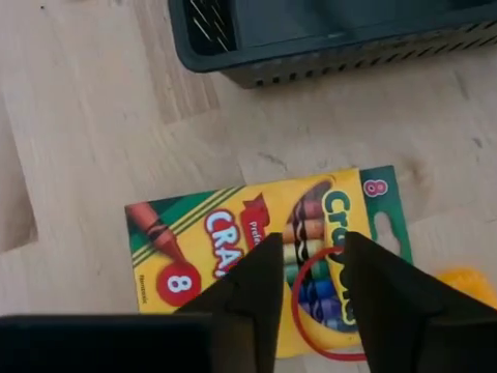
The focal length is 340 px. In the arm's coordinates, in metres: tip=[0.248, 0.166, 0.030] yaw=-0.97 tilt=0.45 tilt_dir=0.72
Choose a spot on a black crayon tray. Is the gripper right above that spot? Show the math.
Black crayon tray: pixel (220, 25)
Going straight down, the gripper lands at: (309, 238)
Error right in the image ≈ -0.038 m
Error up in the image ≈ 0.089 m
Image right, in the arm's axes = (cos(yaw), sin(yaw)) = (cos(-0.97), sin(-0.97)) = (0.565, -0.825)
Image up, in the arm's axes = (-sin(yaw), cos(yaw)) = (0.825, 0.565)
Move = error right × image right + error up × image up = -0.038 × (0.565, -0.825) + 0.089 × (0.825, 0.565) = (0.052, 0.082) m
Target = tip + move = (0.248, 0.166) + (0.052, 0.082) = (0.300, 0.248) m
Distance to move = √(0.052² + 0.082²) = 0.097 m
Lined up (within 0.02 m)? 0.097 ≥ 0.02, so no
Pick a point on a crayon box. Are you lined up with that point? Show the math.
Crayon box: pixel (199, 229)
Going straight down, the gripper lands at: (309, 238)
Error right in the image ≈ -0.047 m
Error up in the image ≈ 0.003 m
Image right, in the arm's axes = (cos(yaw), sin(yaw)) = (cos(-0.97), sin(-0.97)) = (0.565, -0.825)
Image up, in the arm's axes = (-sin(yaw), cos(yaw)) = (0.825, 0.565)
Move = error right × image right + error up × image up = -0.047 × (0.565, -0.825) + 0.003 × (0.825, 0.565) = (-0.024, 0.040) m
Target = tip + move = (0.248, 0.166) + (-0.024, 0.040) = (0.224, 0.206) m
Distance to move = √((-0.024)² + 0.040²) = 0.047 m
Lined up (within 0.02 m)? 0.047 ≥ 0.02, so no
